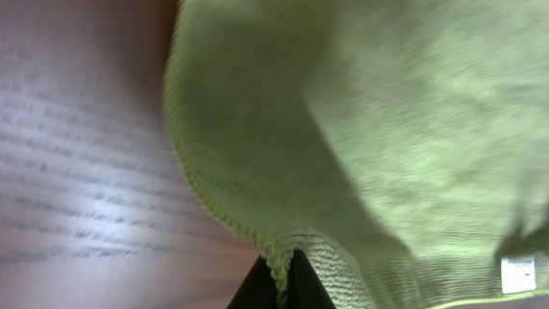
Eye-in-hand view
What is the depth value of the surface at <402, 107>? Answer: ~0.150 meters.
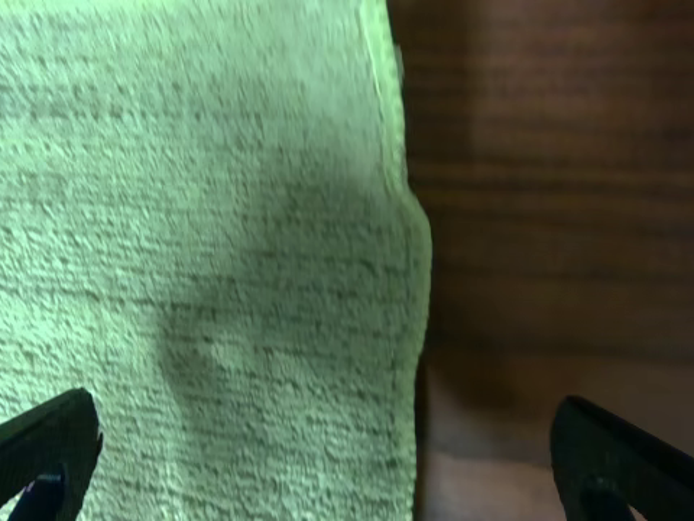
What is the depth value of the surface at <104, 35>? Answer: ~0.118 meters.
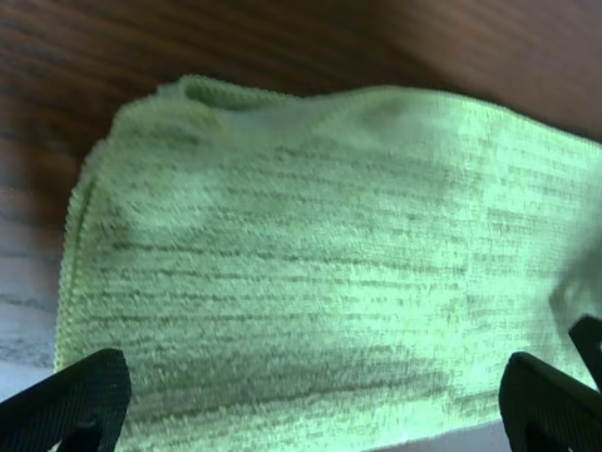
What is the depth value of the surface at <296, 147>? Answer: ~0.145 meters.
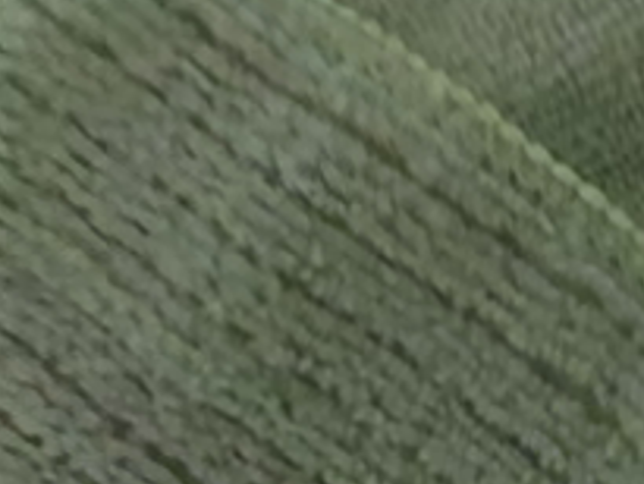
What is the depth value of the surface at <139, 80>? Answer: ~0.109 meters.
